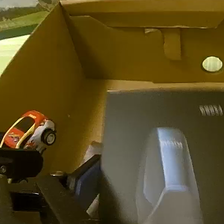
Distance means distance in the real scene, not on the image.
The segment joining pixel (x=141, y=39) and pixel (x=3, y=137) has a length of 0.20m.
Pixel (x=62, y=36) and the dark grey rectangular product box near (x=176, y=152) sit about 0.25m from each other.
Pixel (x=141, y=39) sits 0.32m from the camera.
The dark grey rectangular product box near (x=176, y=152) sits 0.12m from the camera.
